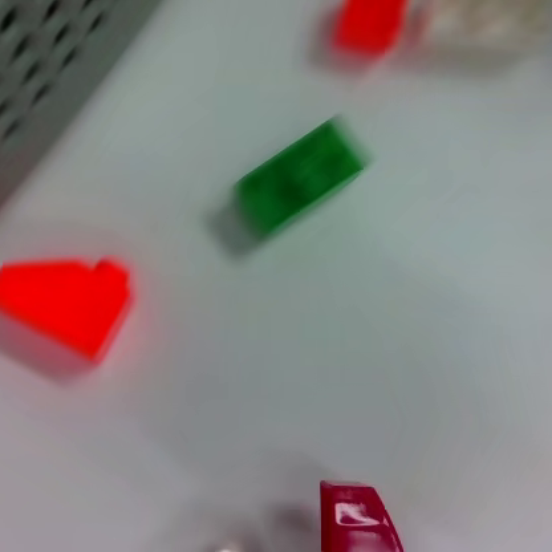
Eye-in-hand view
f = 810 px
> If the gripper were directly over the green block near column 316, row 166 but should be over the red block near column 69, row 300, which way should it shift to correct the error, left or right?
left
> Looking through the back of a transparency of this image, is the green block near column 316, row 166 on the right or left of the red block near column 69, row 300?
left
